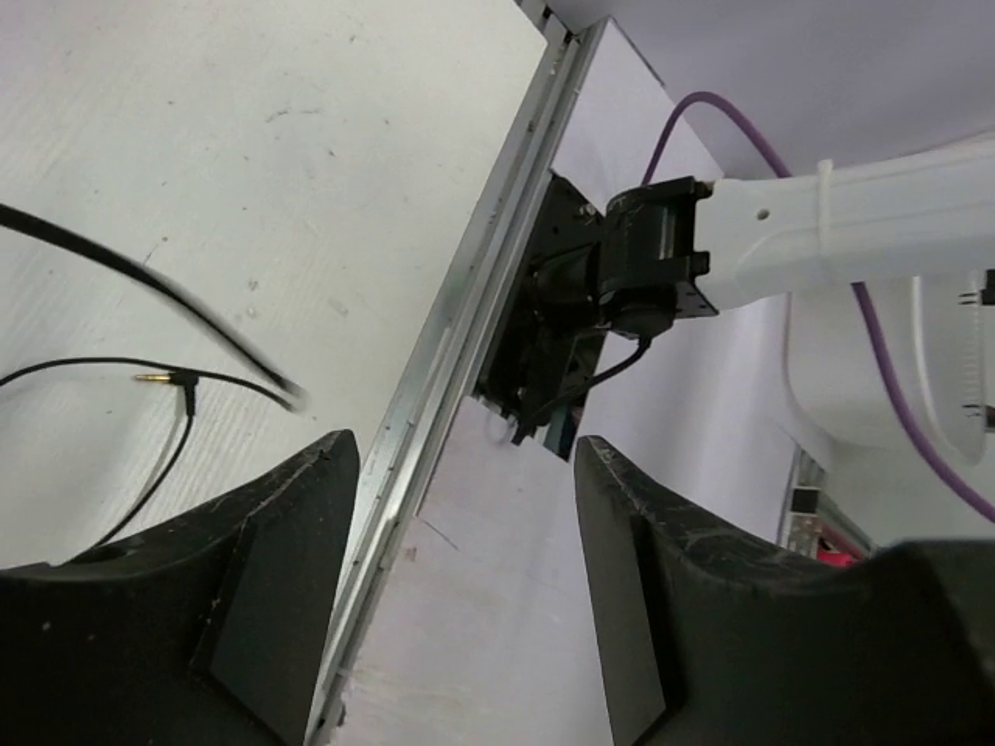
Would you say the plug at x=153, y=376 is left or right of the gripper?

left

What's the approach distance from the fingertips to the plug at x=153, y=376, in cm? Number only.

10.7

